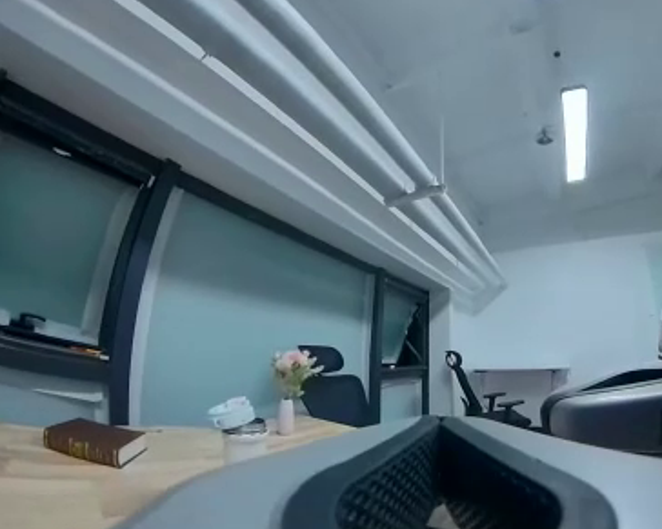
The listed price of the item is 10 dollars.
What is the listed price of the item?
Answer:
The listed price of the item is 10 dollars.
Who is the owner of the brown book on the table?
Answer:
The photo does not show who owns the book.
Compute the depth of the surface at (375,91) in camera coordinates. No need to be exact.
Answer:
209 centimetres.
Guess how far the cup at (237,420) is from the lens. No need to be exact.
Answer:
49 centimetres.
Camera distance of the surface at (631,359)? No need to be exact.
Answer:
167 centimetres.
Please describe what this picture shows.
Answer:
The picture shows an office-like room with a wooden table bearing a brown book, a white cup with an open lid and a vase of flowers, along with black chairs, frosted windows and ceiling pipes, with part of a gray and black device in the foreground.
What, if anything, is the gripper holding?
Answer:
Nothing that can be seen.
